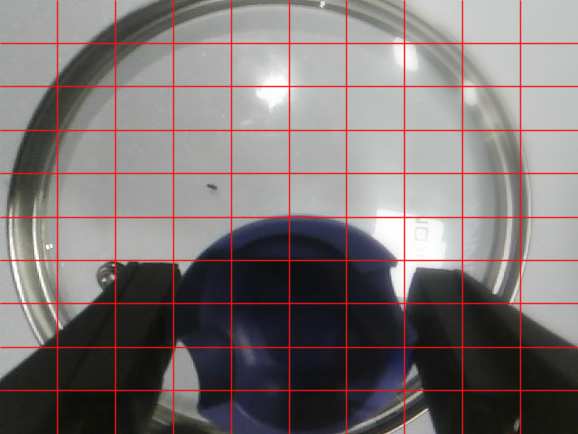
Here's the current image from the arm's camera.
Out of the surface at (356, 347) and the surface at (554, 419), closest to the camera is the surface at (554, 419).
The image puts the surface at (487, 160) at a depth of 155 millimetres.
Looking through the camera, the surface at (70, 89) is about 134 millimetres away.
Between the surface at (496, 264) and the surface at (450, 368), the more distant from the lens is the surface at (496, 264).
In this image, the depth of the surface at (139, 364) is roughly 79 millimetres.
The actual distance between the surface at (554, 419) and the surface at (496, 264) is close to 104 millimetres.
